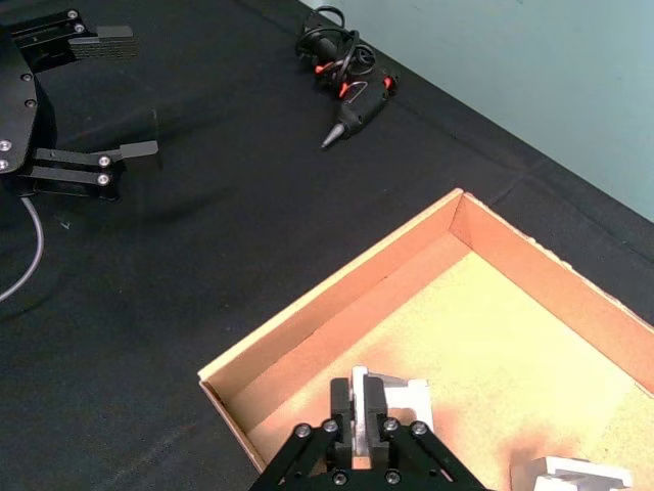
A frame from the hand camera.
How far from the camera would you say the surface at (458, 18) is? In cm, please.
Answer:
about 65.6 centimetres
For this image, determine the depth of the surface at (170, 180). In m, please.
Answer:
about 0.322 metres
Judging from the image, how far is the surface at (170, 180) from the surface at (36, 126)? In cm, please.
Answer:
about 12.9 centimetres
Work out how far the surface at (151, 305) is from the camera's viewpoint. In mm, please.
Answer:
about 257 millimetres
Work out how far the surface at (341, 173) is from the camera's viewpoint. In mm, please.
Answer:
about 333 millimetres
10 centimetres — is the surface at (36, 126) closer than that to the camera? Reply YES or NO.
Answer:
NO
